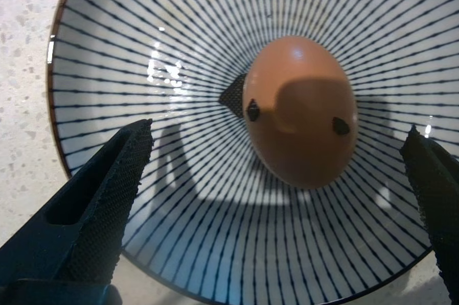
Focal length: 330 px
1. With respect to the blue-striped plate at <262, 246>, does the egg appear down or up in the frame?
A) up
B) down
A
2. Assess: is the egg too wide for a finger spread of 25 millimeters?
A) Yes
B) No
A
